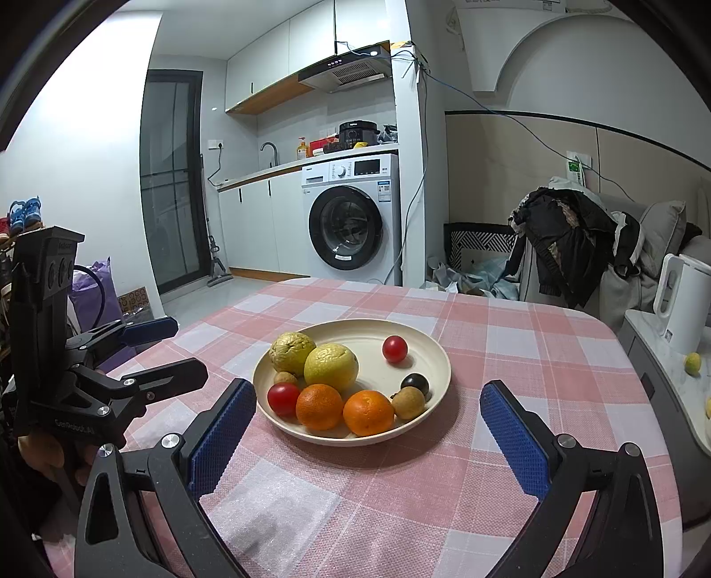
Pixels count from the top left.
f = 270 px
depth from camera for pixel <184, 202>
It's about 187 cm away.

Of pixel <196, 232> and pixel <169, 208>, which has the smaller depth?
Looks like pixel <169, 208>.

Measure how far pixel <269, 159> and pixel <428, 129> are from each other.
The distance is about 178 cm.

